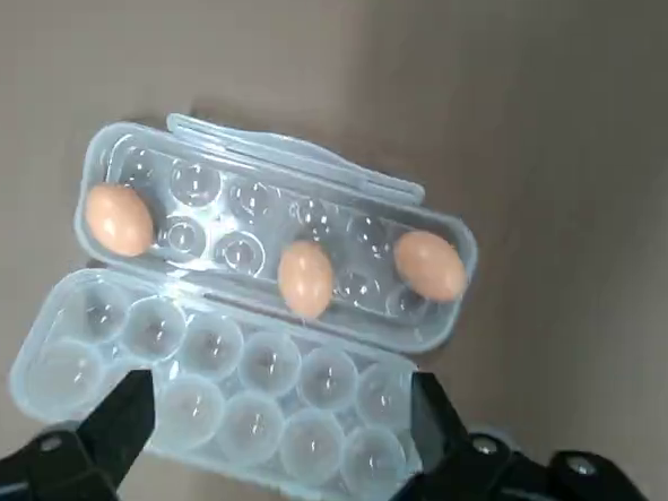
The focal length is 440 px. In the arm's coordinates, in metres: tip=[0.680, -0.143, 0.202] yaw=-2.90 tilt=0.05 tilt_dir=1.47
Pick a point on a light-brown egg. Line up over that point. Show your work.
Light-brown egg: at (304, 266)
Going straight down, the gripper lands at: (304, 265)
Error right in the image ≈ 0.000 m
Error up in the image ≈ -0.001 m
Image right, in the arm's axes = (cos(yaw), sin(yaw)) = (cos(-2.90), sin(-2.90)) = (-0.971, -0.239)
Image up, in the arm's axes = (-sin(yaw), cos(yaw)) = (0.239, -0.971)
Move = error right × image right + error up × image up = 0.000 × (-0.971, -0.239) + (-0.001) × (0.239, -0.971) = (0.000, 0.001) m
Target = tip + move = (0.680, -0.143) + (0.000, 0.001) = (0.680, -0.142) m
Distance to move = √(0.000² + 0.001²) = 0.001 m
Already lined up (within 0.02 m)? 0.001 < 0.02, so yes
